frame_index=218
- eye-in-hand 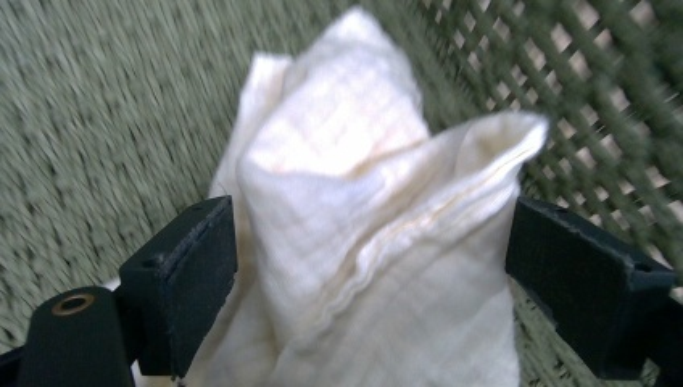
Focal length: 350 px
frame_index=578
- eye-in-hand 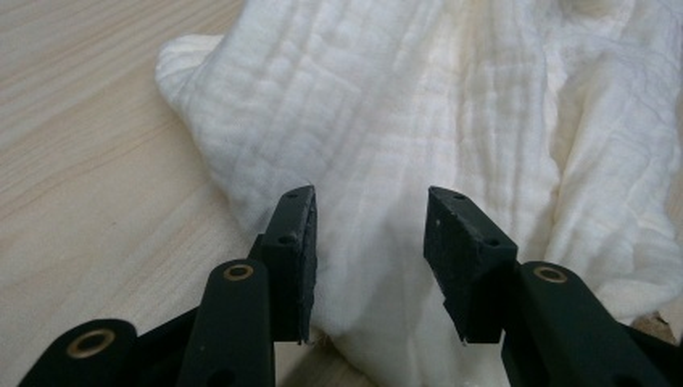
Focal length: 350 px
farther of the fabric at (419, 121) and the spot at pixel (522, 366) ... The fabric at (419, 121)
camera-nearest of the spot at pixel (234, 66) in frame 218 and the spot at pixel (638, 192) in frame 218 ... The spot at pixel (638, 192) in frame 218
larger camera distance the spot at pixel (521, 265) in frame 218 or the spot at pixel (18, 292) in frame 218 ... The spot at pixel (18, 292) in frame 218
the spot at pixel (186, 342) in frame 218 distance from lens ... 71 mm
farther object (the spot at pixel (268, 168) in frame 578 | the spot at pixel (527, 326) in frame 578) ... The spot at pixel (268, 168) in frame 578
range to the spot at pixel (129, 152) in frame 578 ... 126 mm
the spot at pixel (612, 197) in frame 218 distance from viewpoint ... 114 mm
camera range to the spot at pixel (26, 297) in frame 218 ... 127 mm
